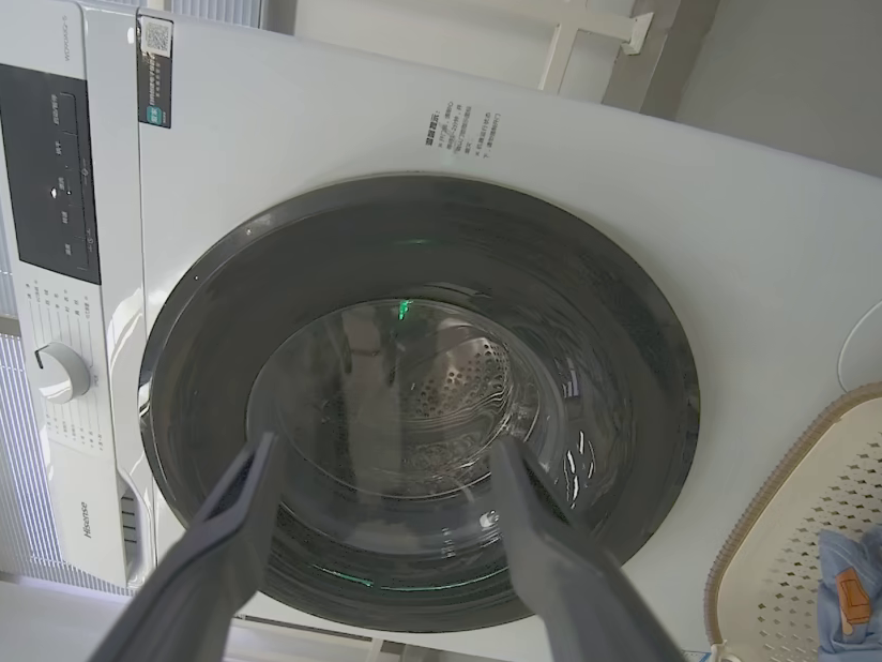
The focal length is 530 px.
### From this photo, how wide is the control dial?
0.051 m

